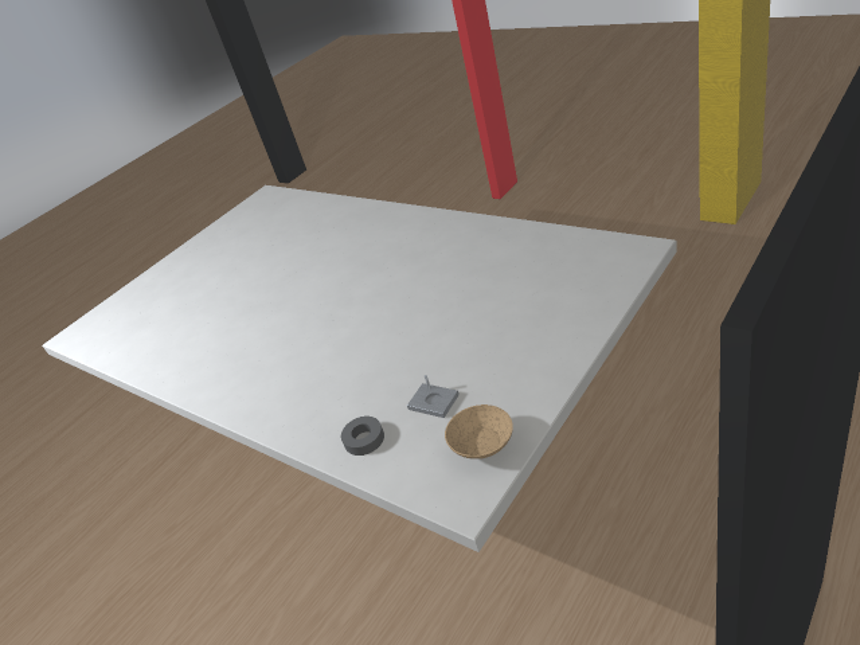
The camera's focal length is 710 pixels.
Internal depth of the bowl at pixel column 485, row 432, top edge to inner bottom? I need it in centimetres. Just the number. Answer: 2.7
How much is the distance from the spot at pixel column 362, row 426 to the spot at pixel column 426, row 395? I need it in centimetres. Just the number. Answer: 11.5
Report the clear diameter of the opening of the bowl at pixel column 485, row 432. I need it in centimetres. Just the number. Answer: 9.7
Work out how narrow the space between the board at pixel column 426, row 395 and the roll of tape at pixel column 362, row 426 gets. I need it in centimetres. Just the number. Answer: 5.4
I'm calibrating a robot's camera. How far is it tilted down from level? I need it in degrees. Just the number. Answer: 36
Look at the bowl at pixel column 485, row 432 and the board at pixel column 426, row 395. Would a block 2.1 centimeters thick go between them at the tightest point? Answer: yes
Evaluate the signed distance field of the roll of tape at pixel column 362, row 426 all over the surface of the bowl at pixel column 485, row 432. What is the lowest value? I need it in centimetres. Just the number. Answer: 11.2
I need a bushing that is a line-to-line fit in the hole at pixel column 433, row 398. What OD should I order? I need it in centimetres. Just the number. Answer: 2.7
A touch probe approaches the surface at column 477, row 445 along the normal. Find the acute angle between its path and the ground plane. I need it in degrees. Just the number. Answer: 90
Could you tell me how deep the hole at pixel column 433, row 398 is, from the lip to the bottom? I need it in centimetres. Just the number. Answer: 0.6
